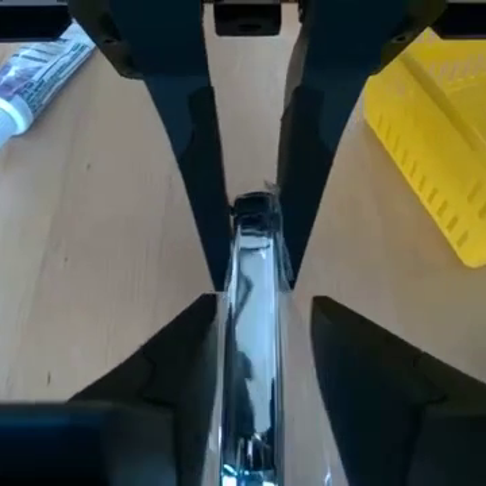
If the gripper wants to steer clear of the white tube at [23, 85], which way should it move laterally?
Answer: right
In the photo, which way is away from the white tube for the gripper, vertically speaking?
Answer: down
